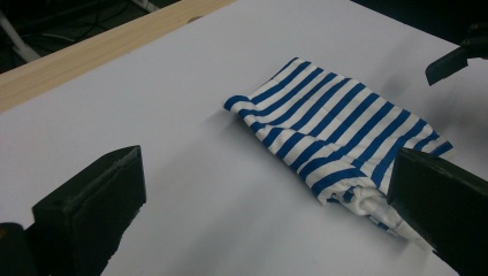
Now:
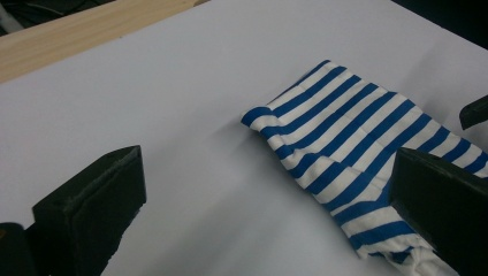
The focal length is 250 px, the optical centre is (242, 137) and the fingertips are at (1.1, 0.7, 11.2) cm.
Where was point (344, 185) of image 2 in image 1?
[303, 148]
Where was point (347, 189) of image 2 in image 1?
[305, 150]
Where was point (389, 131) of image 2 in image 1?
[345, 109]
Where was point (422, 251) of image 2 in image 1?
[363, 190]
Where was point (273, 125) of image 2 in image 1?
[249, 109]
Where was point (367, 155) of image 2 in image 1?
[328, 129]
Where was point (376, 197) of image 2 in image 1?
[328, 154]
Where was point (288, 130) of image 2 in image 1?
[263, 113]
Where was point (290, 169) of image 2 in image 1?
[263, 140]
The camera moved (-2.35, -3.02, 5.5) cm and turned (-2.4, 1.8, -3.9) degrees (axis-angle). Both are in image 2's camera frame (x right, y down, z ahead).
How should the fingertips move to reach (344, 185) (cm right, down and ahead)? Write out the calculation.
In image 1: (303, 148)
Lens distortion: small
With the camera's turn undone = (303, 148) rotated by (2.4, -1.8, 3.9) degrees = (294, 141)
Disparity in x = 294 - 344 = -50 px
Pixels from centre = 294 - 242 = 52 px
Depth = (focal length · move right - pixels from centre · move ahead) / disparity = (250 · (-2.35) - 52 · 5.5) / (-50) = (-587.5 - 286) / (-50) = -873.5 / (-50) = 17.5 cm
Right of the camera = (x - centre x) · depth / focal length = (344 - 242) · 17.5 / 250 = 7.1 cm
Down from the camera = (y - centre y) · depth / focal length = (185 - 137) · 17.5 / 250 = 3.4 cm
From the fingertips = (right, down, depth) - fingertips = (7.1, 3.4, 17.5) - (1.1, 0.7, 11.2) = (6.0, 2.7, 6.3) cm
Between the fingers? no
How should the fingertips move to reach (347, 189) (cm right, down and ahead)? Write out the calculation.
In image 1: (305, 150)
Lens distortion: small
With the camera's turn undone = (305, 150) rotated by (2.4, -1.8, 3.9) degrees = (296, 143)
Disparity in x = 296 - 347 = -51 px
Pixels from centre = 296 - 242 = 54 px
Depth = (focal length · move right - pixels from centre · move ahead) / disparity = (250 · (-2.35) - 54 · 5.5) / (-51) = (-587.5 - 297) / (-51) = -884.5 / (-51) = 17.3 cm
Right of the camera = (x - centre x) · depth / focal length = (347 - 242) · 17.3 / 250 = 7.3 cm
Down from the camera = (y - centre y) · depth / focal length = (189 - 137) · 17.3 / 250 = 3.6 cm
From the fingertips = (right, down, depth) - fingertips = (7.3, 3.6, 17.3) - (1.1, 0.7, 11.2) = (6.2, 2.9, 6.1) cm
Between the fingers? no
